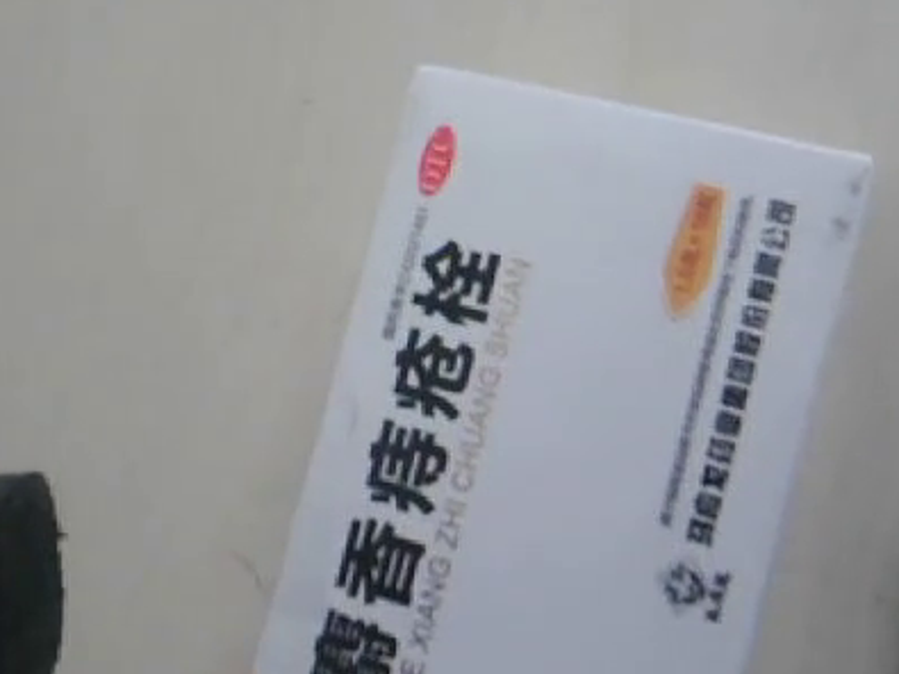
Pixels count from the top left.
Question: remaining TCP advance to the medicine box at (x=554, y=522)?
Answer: 0.009m

